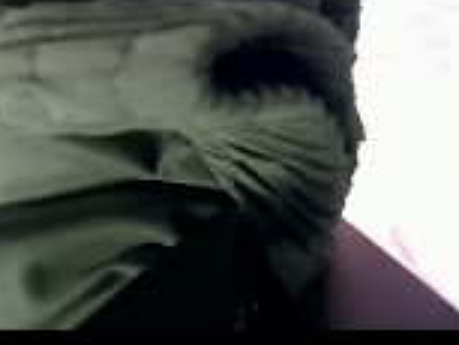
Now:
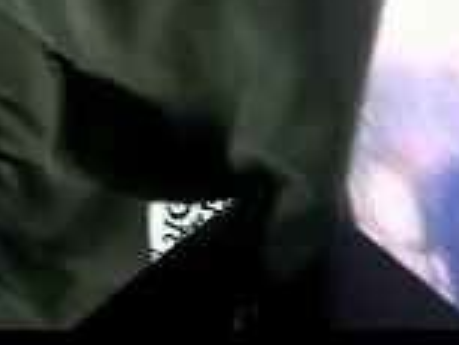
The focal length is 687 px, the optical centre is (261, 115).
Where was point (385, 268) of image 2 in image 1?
on the gripper
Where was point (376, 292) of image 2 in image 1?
on the gripper
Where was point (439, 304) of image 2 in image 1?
on the gripper
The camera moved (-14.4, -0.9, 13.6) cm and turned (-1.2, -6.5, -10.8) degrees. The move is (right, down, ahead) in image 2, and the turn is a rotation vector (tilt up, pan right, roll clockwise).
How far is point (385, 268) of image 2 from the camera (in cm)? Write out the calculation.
Same point in image 1: it moves with the camera, so can't triangulate
Depth by eye ≈ 11.7 cm
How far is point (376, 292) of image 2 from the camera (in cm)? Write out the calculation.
Same point in image 1: it moves with the camera, so can't triangulate
Depth by eye ≈ 10.8 cm
